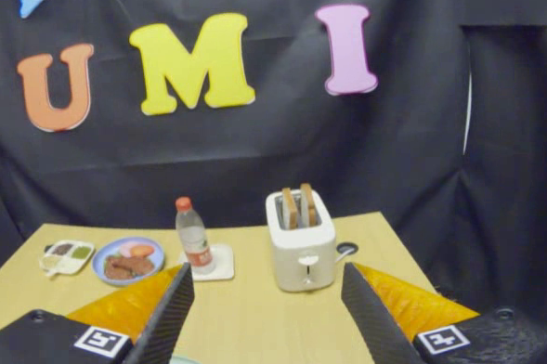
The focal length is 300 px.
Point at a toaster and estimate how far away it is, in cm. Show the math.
Pixel: (301, 244)
Edge pixels: (271, 242), (335, 233)
Size in the image = √((335 - 271)² + (242 - 233)²) = 65 px
True size ≈ 11.4 cm
Distance = focal length × true size / size in the image = 300 × 11.4 / 65 = 52.6 cm
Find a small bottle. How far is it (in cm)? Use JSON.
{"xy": [189, 226], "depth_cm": 56.9}
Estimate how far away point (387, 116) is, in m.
0.854
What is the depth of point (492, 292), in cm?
62.0
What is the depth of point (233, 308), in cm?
50.6
